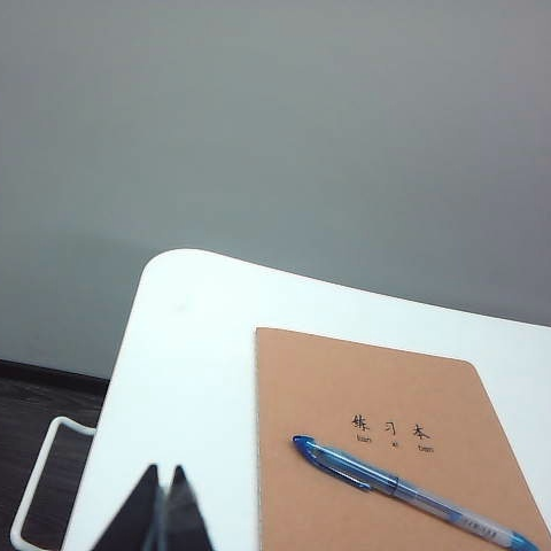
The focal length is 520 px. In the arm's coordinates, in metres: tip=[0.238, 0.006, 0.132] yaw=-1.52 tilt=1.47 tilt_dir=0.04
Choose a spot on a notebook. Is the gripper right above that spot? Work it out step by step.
Notebook: pixel (354, 389)
Going straight down, the gripper lands: below the picture
Offset right in the picture ~ 0.135 m
Offset up in the picture ~ 0.210 m
Picture right, in the arm's axes = (cos(yaw), sin(yaw)) = (cos(-1.52), sin(-1.52)) = (0.051, -0.999)
Picture up, in the arm's axes = (-sin(yaw), cos(yaw)) = (0.999, 0.051)
Move = offset right * picture right + offset up * picture up = 0.135 * (0.051, -0.999) + 0.210 * (0.999, 0.051) = (0.217, -0.124) m
Goal = tip + move = (0.238, 0.006) + (0.217, -0.124) = (0.455, -0.118) m
Distance to move = sqrt(0.217**2 + (-0.124)**2) = 0.250 m
Lined up (within 0.02 m)? 0.250 >= 0.02, so no
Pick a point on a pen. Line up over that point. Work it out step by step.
Pen: pixel (400, 490)
Going straight down, the gripper lands: below the picture
Offset right in the picture ~ 0.145 m
Offset up in the picture ~ 0.130 m
Picture right, in the arm's axes = (cos(yaw), sin(yaw)) = (cos(-1.52), sin(-1.52)) = (0.051, -0.999)
Picture up, in the arm's axes = (-sin(yaw), cos(yaw)) = (0.999, 0.051)
Move = offset right * picture right + offset up * picture up = 0.145 * (0.051, -0.999) + 0.130 * (0.999, 0.051) = (0.137, -0.138) m
Goal = tip + move = (0.238, 0.006) + (0.137, -0.138) = (0.375, -0.132) m
Distance to move = sqrt(0.137**2 + (-0.138)**2) = 0.194 m
Already lined up (within 0.02 m)? 0.194 >= 0.02, so no
